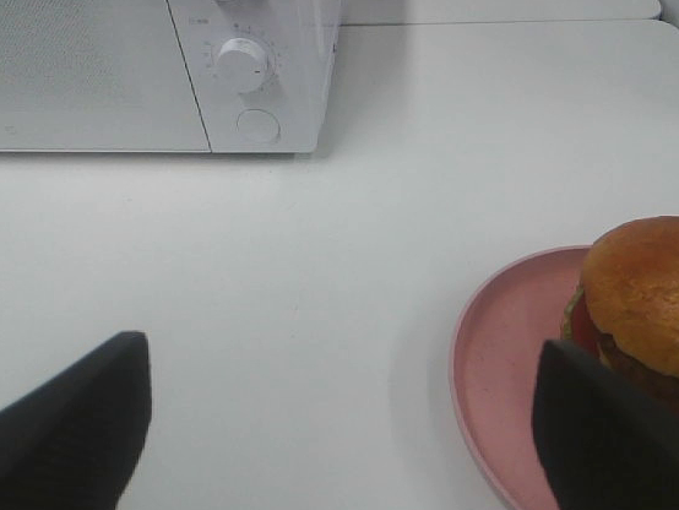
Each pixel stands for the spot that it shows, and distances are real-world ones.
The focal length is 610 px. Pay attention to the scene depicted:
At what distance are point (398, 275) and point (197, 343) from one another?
5.70 inches

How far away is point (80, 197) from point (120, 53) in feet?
0.433

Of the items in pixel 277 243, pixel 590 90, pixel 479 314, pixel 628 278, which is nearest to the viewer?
pixel 628 278

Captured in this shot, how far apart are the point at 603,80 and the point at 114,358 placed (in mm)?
576

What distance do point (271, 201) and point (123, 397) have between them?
0.402 metres

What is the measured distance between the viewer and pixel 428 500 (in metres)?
0.337

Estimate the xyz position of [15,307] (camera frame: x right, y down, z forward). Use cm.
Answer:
(-23.2, 3.7, 44.9)

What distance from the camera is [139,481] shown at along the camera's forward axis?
0.357m

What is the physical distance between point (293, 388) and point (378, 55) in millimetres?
381

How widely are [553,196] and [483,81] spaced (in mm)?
165

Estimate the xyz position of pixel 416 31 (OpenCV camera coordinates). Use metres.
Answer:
(0.083, -0.242, 0.651)

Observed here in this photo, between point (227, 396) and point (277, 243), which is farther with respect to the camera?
point (277, 243)

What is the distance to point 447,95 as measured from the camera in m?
0.574

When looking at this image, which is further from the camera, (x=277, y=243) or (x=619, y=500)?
(x=277, y=243)

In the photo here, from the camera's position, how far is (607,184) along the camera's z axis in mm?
480

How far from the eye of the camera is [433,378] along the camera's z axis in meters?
0.382

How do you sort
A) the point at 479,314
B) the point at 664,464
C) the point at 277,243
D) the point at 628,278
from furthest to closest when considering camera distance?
the point at 277,243, the point at 479,314, the point at 628,278, the point at 664,464

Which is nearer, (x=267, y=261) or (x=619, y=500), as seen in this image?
(x=619, y=500)

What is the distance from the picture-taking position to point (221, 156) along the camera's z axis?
54.3 cm

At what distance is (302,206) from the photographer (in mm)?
492

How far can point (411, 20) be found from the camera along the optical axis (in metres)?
0.668

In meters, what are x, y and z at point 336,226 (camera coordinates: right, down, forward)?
(-0.002, -0.022, 0.472)

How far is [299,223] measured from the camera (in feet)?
1.566
